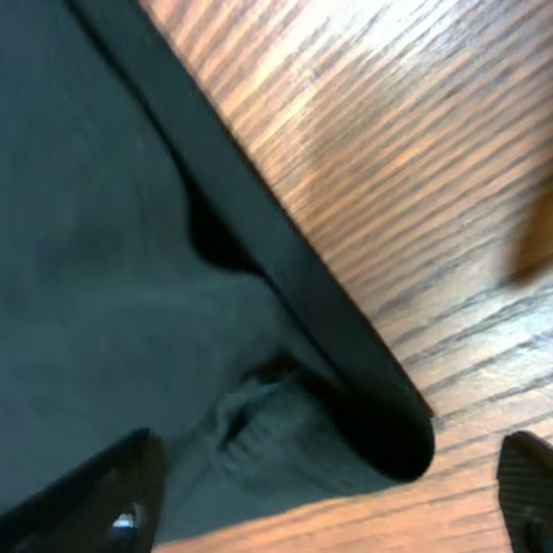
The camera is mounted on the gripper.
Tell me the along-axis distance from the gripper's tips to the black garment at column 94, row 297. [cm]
Roughly 6.7 centimetres.
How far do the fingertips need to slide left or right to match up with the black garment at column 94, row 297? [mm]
Left 75 millimetres.
